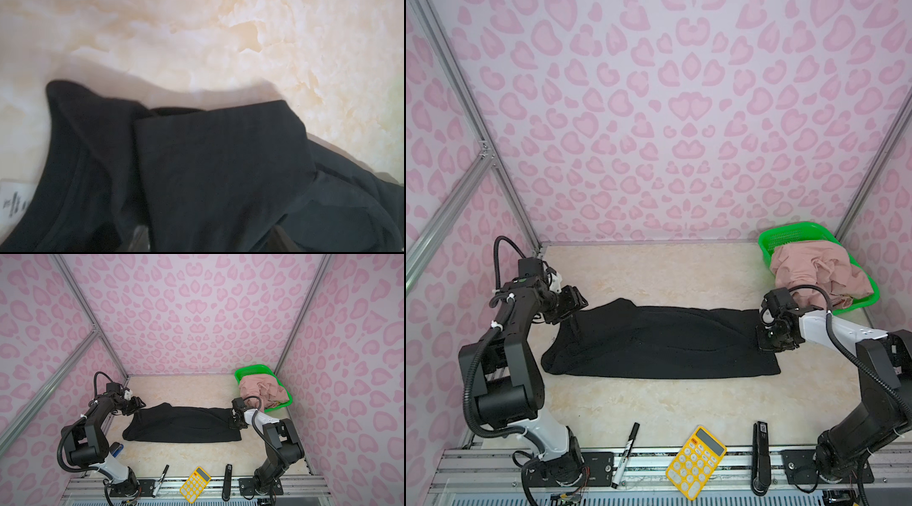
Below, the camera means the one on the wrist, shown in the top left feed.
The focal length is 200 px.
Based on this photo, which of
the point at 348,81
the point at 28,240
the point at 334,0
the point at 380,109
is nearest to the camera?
the point at 28,240

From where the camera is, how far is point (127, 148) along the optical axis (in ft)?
0.521

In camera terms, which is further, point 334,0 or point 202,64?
point 334,0

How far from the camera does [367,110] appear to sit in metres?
0.316

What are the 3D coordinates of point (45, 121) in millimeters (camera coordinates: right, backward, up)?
(-112, -148, 3)

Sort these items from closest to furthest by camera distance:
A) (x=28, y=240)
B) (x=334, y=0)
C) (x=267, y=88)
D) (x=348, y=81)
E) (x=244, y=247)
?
(x=28, y=240) → (x=244, y=247) → (x=267, y=88) → (x=334, y=0) → (x=348, y=81)

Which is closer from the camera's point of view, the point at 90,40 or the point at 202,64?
the point at 90,40

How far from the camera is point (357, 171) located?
311 millimetres

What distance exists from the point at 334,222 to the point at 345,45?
0.252 meters

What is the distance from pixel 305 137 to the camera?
23.4 centimetres

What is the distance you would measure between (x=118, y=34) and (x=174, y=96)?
6.3 cm

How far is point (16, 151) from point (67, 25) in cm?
9.0

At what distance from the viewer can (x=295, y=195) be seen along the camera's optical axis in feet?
0.719

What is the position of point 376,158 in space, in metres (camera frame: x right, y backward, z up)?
(0.309, -0.348, -0.053)

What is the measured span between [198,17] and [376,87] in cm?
31.9

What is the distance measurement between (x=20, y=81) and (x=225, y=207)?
0.603 ft

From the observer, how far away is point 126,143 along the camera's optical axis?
15.9 cm

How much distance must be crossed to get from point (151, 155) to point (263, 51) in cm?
15.4

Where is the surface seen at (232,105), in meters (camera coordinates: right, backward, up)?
(0.032, -0.209, 0.020)

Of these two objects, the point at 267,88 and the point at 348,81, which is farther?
the point at 348,81

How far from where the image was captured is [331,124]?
0.282 metres

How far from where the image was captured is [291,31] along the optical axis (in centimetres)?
22.8

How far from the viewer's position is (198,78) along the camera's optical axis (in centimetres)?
19.0
